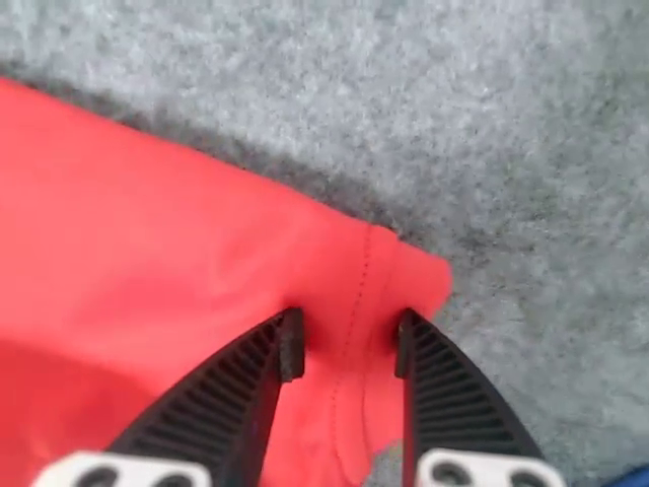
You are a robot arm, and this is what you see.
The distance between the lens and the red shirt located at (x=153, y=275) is 137 mm.
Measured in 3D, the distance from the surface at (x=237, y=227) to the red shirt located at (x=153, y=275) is 30 mm.
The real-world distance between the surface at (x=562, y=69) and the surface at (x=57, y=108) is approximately 143 mm.
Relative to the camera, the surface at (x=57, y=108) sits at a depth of 126 mm.
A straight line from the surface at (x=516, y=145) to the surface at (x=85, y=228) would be 130 mm long.
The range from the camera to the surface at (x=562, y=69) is 134 mm.
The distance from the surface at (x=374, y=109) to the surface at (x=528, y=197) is 57 mm.
